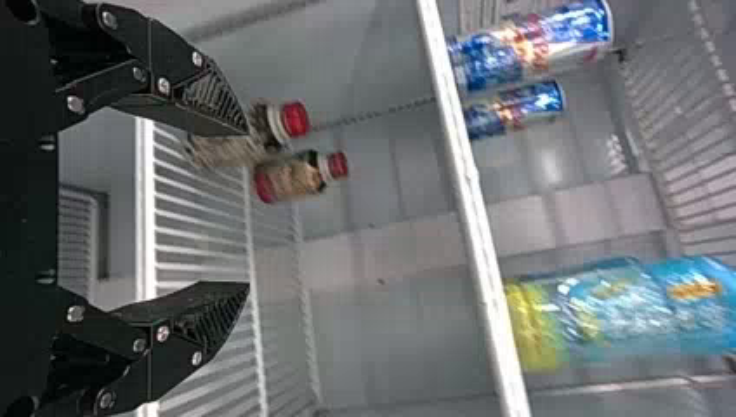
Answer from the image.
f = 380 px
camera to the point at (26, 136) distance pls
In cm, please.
From the viewpoint of this photo, the point at (26, 136) is 8.2 cm away.

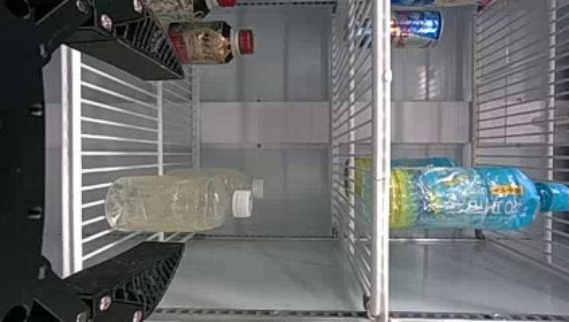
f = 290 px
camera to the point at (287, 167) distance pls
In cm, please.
From the viewpoint of this photo, the point at (287, 167) is 61.9 cm away.

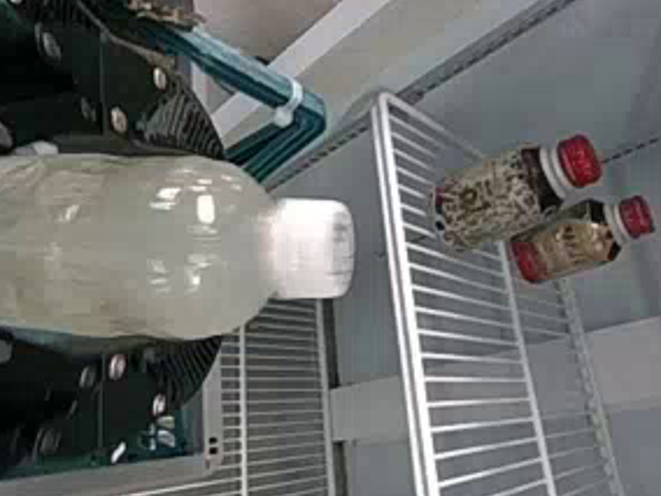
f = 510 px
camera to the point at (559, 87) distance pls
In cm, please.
From the viewpoint of this photo, the point at (559, 87) is 45.1 cm away.

